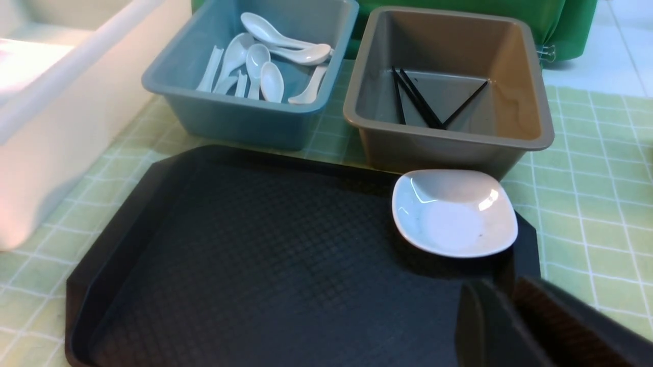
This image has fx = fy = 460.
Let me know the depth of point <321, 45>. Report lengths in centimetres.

72.1

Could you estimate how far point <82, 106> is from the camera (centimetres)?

51.4

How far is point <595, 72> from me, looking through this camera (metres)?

0.745

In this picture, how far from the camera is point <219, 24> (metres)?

0.701

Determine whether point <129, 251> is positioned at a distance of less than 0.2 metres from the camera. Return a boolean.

False

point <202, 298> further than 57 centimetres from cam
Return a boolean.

False

